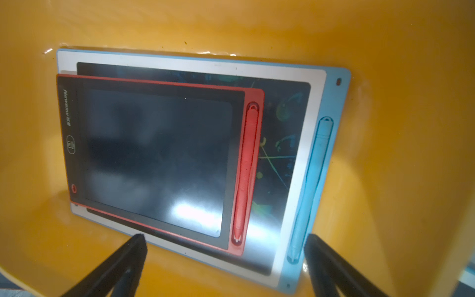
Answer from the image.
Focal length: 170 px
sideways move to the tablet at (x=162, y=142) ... left: 59 millimetres
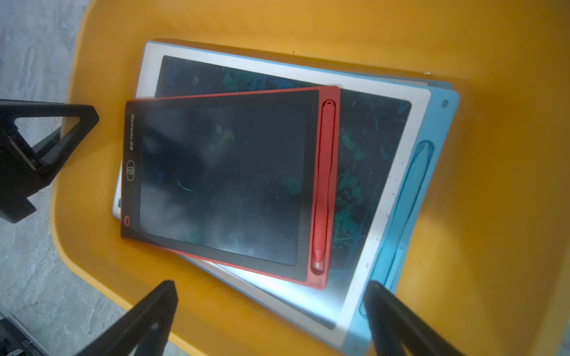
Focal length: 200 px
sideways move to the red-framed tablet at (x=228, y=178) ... left: 40 millimetres
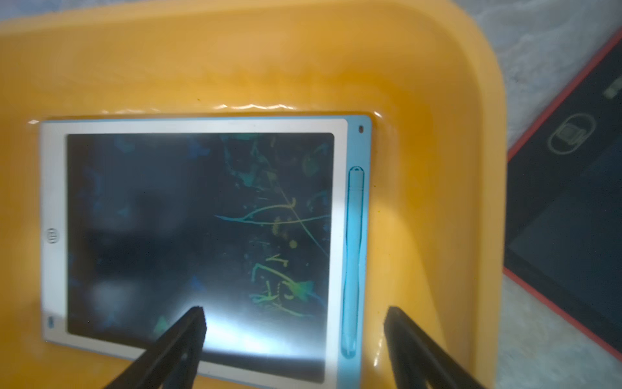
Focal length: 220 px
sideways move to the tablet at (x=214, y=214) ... left: 57 millimetres
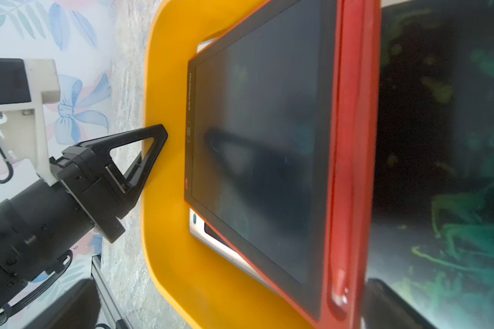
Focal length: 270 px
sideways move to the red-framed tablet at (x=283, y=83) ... right: 27 millimetres
